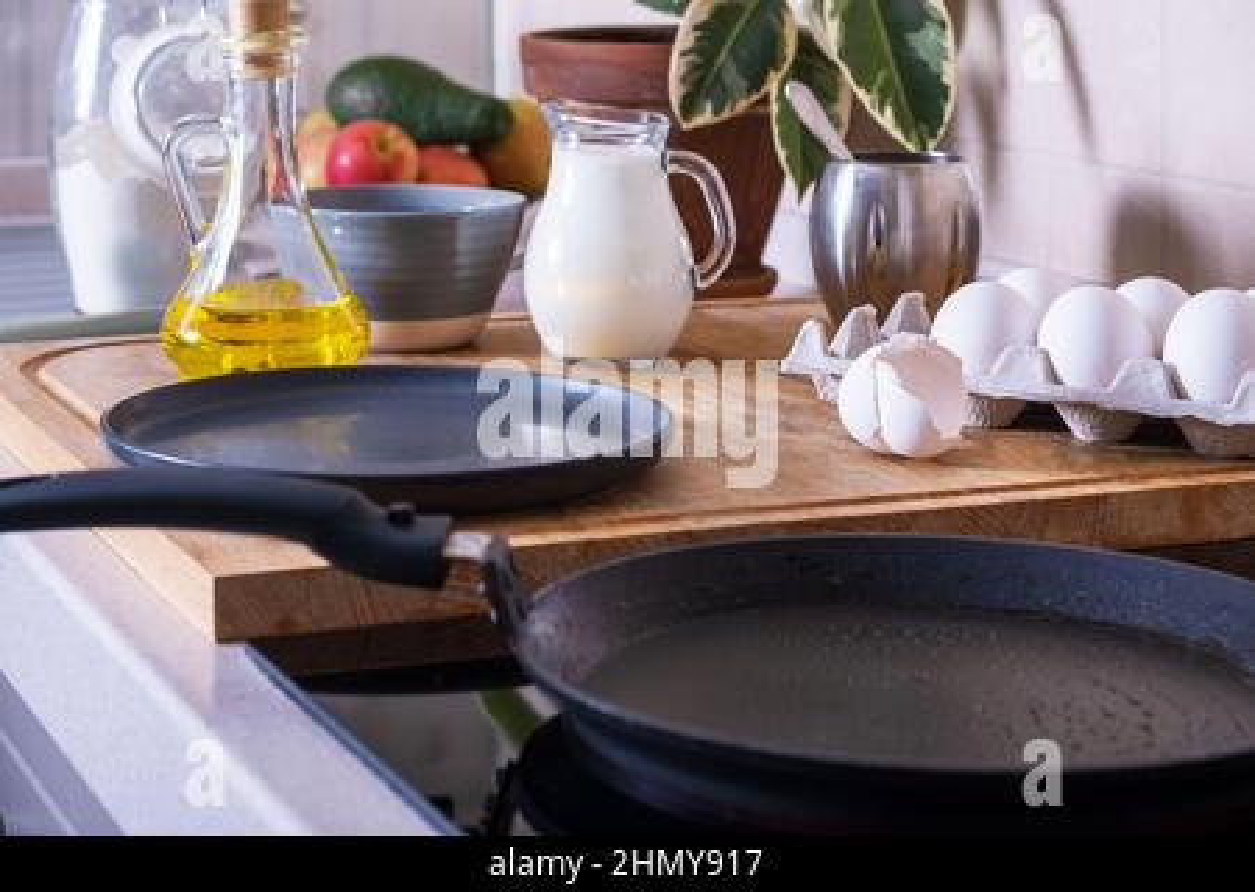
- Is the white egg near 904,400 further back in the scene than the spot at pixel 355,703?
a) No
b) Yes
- b)
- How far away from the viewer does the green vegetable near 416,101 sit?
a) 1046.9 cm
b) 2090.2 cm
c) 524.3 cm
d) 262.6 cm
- d)
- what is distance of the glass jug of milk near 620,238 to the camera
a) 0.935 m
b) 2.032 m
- b)
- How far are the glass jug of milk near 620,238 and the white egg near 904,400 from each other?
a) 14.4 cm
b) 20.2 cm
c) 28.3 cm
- c)
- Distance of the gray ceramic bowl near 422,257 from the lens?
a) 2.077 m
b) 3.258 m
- a)
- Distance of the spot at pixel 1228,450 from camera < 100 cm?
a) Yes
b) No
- b)
